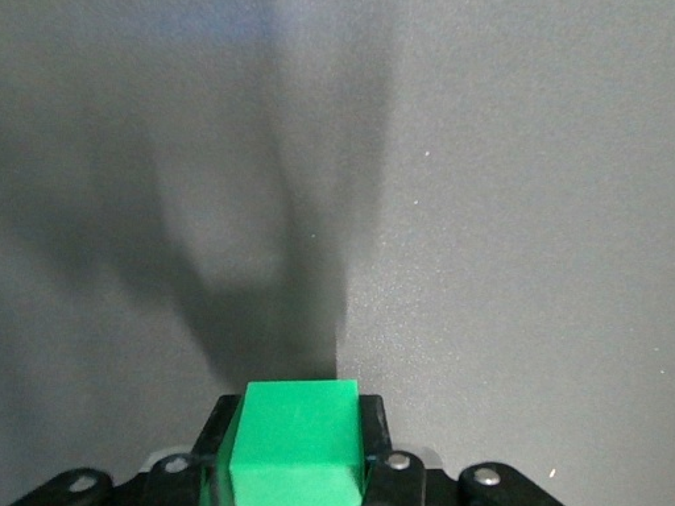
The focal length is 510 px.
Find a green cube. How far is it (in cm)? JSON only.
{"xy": [298, 461], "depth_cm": 12.8}
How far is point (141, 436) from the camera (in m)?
0.187
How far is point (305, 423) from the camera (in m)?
0.139
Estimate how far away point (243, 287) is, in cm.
16.6
